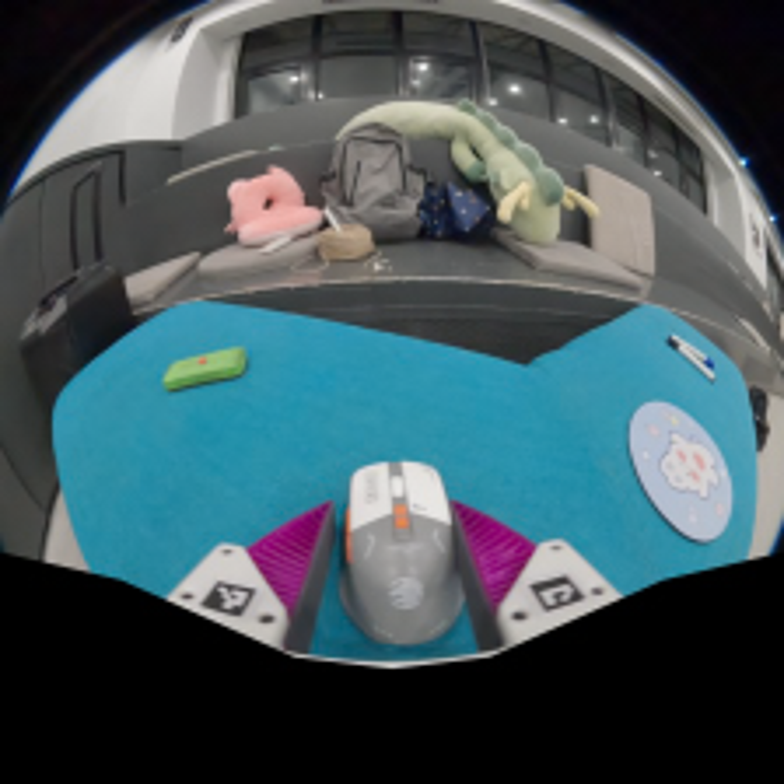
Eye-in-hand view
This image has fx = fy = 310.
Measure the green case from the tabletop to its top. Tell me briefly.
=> It stands 22 millimeters high.
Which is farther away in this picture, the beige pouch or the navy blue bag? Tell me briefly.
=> the navy blue bag
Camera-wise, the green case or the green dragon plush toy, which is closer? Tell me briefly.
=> The closer one is the green case.
